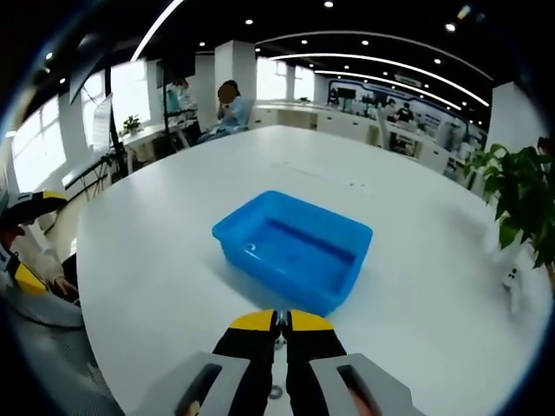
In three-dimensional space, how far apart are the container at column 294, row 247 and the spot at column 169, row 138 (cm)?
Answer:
about 186.5 cm
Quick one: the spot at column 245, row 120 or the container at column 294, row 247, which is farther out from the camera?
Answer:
the spot at column 245, row 120
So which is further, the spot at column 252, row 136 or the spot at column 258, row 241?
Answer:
the spot at column 252, row 136
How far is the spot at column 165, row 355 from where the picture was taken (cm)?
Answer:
about 12.7 cm
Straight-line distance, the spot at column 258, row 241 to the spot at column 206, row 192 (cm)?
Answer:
about 19.7 cm
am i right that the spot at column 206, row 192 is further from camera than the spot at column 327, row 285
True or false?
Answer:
true
